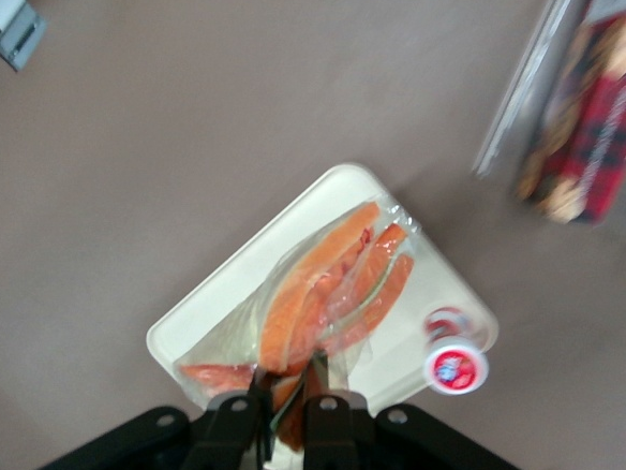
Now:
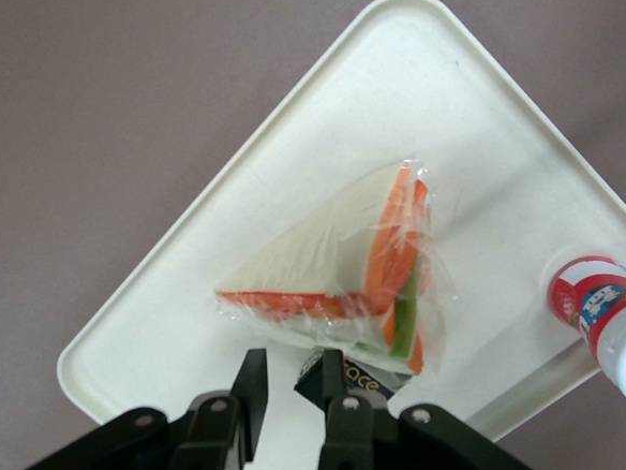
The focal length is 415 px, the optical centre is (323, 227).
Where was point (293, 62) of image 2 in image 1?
[291, 188]
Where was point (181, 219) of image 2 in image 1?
[225, 262]
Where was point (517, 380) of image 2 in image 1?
[408, 372]
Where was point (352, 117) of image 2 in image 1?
[320, 220]
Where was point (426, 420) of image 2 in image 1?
on the gripper
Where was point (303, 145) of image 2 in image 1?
[294, 231]
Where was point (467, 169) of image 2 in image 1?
hidden
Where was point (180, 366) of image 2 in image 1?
hidden
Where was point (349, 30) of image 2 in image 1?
[321, 177]
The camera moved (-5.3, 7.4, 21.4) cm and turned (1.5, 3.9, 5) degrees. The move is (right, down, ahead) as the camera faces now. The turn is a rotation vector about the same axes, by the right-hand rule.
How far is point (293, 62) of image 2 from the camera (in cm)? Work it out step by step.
In image 1: (291, 188)
Lens distortion: small
Corrected for the turn = (291, 188) rotated by (-1.5, -3.9, -5) degrees = (260, 203)
Shift in y = 203 - 62 = 141 px
Pixels from centre = 203 - 227 = -24 px
Depth = (focal length * move down - pixels from centre * move ahead) / shift = (415 * 7.4 - (-24) * 21.4) / 141 = (3071 - (-513.6)) / 141 = 3584.6 / 141 = 25.4 cm
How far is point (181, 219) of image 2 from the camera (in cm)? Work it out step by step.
In image 1: (225, 262)
Lens distortion: small
Corrected for the turn = (225, 262) rotated by (-1.5, -3.9, -5) degrees = (198, 284)
Shift in y = 284 - 219 = 65 px
Pixels from centre = 284 - 227 = 57 px
Depth = (focal length * move down - pixels from centre * move ahead) / shift = (415 * 7.4 - 57 * 21.4) / 65 = (3071 - 1219.8) / 65 = 1851.2 / 65 = 28.5 cm
